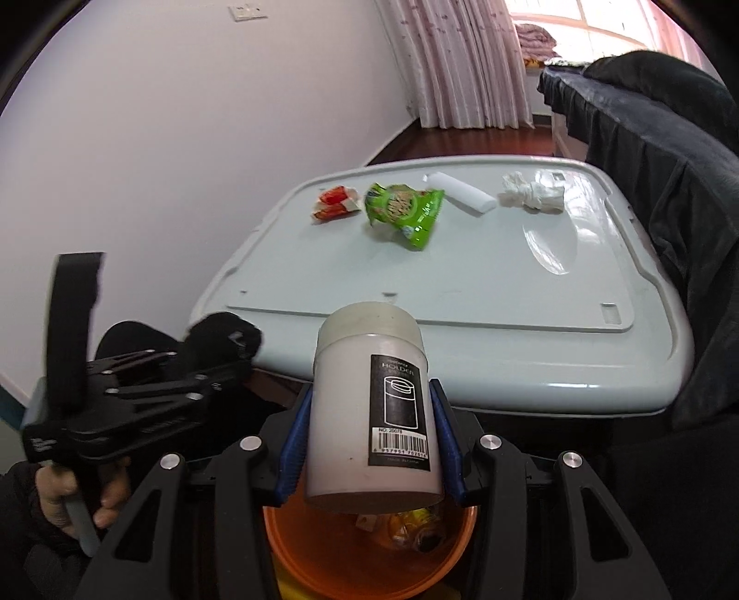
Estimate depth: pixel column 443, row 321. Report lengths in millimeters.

247mm

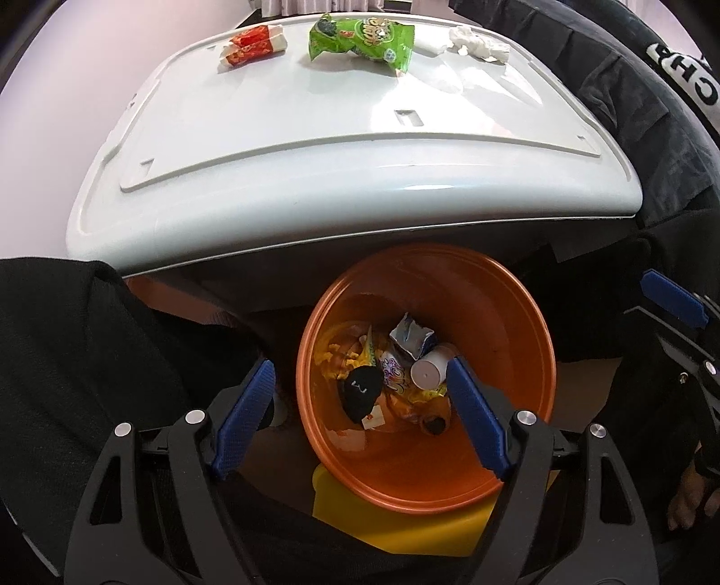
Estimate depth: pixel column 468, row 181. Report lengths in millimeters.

162mm

